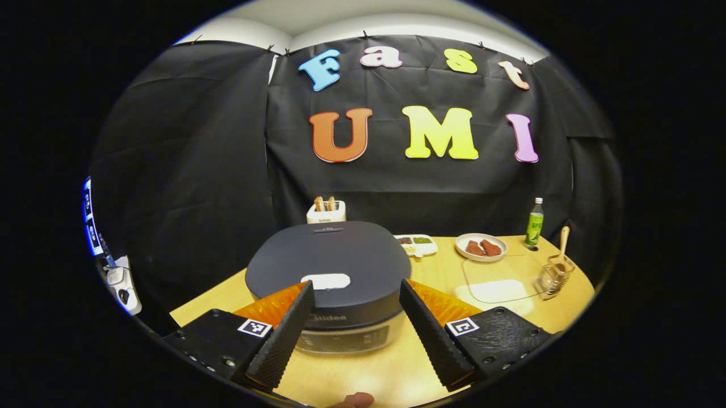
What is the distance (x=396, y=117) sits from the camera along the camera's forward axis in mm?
773

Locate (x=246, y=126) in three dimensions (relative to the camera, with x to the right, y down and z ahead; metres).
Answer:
(-0.636, -0.495, 0.745)

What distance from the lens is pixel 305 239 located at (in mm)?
286

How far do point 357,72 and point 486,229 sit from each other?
3.905 ft

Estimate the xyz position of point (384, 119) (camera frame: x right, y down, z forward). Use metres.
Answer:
(0.103, -0.479, 0.786)

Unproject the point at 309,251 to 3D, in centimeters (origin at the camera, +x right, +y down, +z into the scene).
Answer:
(-7.4, 7.3, 23.9)

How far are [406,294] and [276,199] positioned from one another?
99.0cm

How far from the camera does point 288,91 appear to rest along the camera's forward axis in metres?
0.81

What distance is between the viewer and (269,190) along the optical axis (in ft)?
3.02

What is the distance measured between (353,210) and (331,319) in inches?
30.54

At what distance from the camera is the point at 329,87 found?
791 mm

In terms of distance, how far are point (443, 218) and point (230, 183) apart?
1.09 metres

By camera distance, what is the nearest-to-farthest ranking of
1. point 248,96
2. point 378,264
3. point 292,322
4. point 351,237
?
point 292,322, point 378,264, point 351,237, point 248,96

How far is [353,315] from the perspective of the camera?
0.439 ft

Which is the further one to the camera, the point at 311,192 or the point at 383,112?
the point at 311,192

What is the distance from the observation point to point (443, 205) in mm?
803

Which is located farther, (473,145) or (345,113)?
(345,113)

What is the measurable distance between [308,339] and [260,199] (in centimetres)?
92.1

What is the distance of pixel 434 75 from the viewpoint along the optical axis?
26.16 inches

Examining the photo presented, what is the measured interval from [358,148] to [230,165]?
0.67 meters

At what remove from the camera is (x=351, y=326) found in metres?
0.14

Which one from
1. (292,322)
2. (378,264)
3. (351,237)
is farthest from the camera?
(351,237)

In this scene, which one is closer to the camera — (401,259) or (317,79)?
(401,259)
